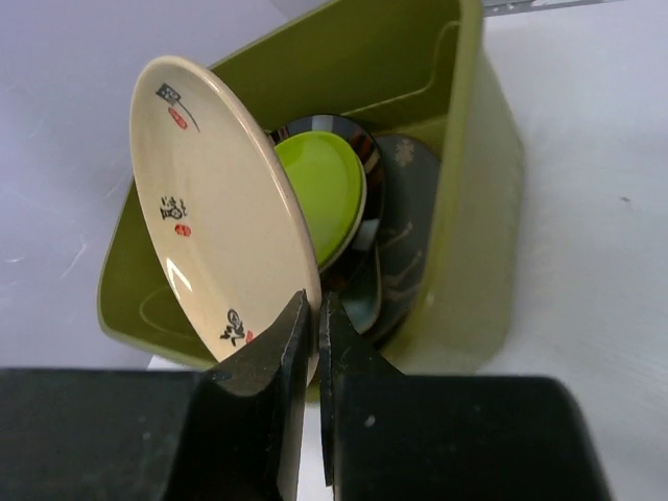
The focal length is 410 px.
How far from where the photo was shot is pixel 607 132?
0.306m

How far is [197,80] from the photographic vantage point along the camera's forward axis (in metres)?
0.150

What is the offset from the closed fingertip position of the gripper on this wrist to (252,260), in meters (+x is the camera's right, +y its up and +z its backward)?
(-0.032, 0.015, -0.040)

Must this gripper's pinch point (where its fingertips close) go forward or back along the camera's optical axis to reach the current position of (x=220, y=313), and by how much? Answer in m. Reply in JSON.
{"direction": "forward", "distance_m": 0.072}

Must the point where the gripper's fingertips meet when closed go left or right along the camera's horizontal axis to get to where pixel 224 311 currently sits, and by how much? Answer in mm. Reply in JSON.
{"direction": "left", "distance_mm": 53}

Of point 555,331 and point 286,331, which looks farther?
point 555,331

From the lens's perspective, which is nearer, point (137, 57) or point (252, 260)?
point (252, 260)

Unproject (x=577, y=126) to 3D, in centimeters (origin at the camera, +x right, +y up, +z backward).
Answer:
(19.4, 10.4, -32.3)

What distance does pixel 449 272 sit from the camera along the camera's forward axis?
0.623ft

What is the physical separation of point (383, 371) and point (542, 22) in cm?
41.9

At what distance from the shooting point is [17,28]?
45.1 centimetres

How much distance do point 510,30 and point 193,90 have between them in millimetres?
357

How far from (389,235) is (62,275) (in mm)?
470

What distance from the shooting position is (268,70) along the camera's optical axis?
38.9 cm

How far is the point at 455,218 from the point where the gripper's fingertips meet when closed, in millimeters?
80

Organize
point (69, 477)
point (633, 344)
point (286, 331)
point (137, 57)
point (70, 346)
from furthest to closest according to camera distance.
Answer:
point (70, 346) > point (137, 57) > point (633, 344) > point (286, 331) > point (69, 477)

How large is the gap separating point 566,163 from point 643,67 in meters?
0.086

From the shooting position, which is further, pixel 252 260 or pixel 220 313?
pixel 220 313

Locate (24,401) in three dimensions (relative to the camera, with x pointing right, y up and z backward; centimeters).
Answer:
(-2.5, -1.2, -3.3)

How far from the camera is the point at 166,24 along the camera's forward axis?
0.544 meters

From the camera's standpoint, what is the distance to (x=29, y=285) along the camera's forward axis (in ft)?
1.752

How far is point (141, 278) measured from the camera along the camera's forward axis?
43.9 cm

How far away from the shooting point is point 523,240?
12.74 inches

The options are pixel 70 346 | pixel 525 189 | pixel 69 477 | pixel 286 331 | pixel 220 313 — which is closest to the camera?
pixel 69 477

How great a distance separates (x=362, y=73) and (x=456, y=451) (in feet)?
1.245

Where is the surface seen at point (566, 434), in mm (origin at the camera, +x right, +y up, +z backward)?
(19, -14, -33)

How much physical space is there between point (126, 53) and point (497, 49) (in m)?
0.452
